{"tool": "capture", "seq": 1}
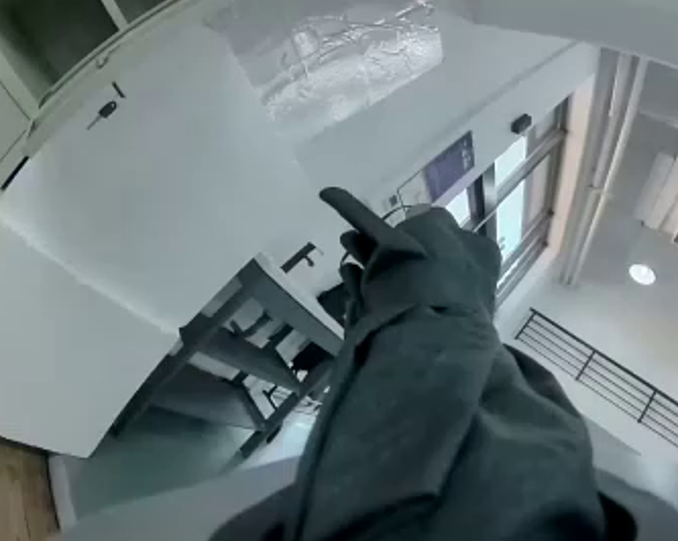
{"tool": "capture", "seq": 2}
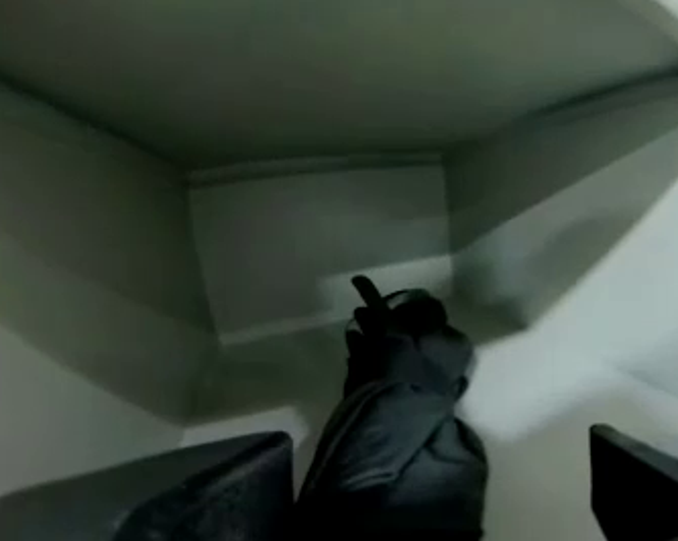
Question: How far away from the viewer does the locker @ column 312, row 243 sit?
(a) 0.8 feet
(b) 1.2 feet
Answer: (b) 1.2 feet

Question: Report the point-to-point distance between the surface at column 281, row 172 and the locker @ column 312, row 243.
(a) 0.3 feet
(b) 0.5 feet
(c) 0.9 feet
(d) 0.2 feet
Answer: (a) 0.3 feet

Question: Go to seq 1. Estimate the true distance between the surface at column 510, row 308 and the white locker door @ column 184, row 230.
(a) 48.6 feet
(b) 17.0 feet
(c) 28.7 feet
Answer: (b) 17.0 feet

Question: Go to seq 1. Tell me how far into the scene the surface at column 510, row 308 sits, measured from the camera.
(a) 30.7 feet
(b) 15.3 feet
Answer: (b) 15.3 feet

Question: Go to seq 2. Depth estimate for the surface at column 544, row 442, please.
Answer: 0.4 feet.

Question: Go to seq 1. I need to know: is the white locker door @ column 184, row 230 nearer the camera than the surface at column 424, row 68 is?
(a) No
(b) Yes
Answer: (b) Yes

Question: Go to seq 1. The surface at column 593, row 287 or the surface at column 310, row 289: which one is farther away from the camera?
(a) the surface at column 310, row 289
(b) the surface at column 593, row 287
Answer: (b) the surface at column 593, row 287

